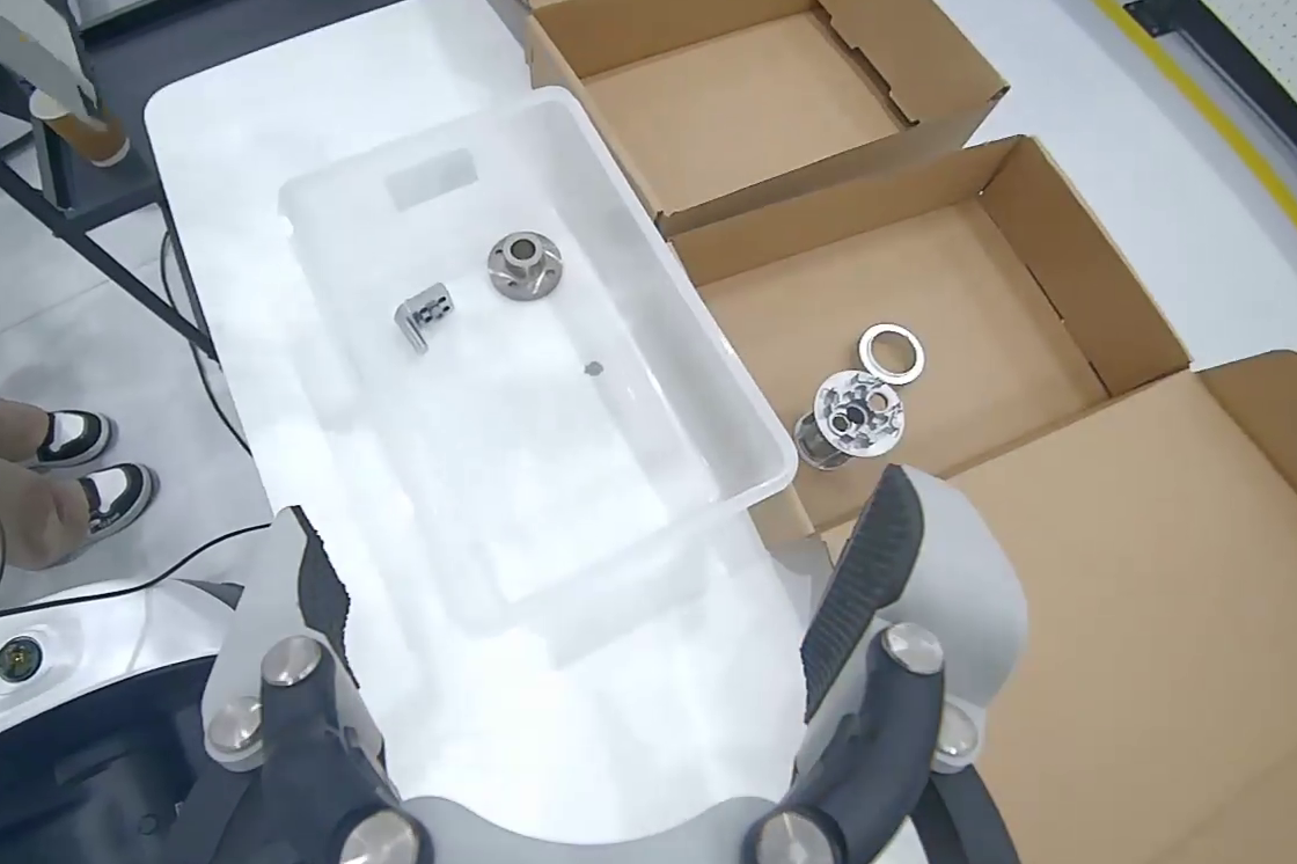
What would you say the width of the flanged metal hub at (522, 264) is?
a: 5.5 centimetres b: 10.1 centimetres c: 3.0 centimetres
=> a
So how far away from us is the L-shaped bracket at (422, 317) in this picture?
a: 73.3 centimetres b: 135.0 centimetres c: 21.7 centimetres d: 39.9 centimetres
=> d
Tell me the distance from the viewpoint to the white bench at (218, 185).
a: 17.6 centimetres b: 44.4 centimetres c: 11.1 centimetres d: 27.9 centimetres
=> b
